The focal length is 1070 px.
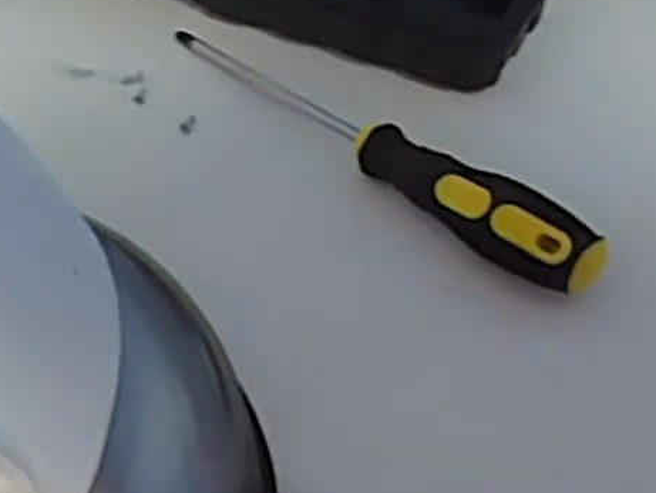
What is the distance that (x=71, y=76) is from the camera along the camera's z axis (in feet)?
1.603

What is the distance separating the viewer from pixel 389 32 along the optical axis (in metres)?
0.481

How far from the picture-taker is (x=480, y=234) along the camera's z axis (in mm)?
400

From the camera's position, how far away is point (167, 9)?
527mm

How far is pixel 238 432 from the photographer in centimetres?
33.5

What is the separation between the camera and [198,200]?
447 millimetres

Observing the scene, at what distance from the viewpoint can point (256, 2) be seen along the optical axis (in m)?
0.494

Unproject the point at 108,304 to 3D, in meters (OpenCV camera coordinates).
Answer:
(-0.063, 0.016, 0.301)

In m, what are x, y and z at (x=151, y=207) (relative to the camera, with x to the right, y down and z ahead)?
(-0.076, -0.017, 0.451)

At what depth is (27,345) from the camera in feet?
0.858

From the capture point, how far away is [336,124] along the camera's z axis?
453mm

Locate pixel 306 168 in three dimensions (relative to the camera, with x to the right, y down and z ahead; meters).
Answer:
(-0.010, -0.032, 0.444)
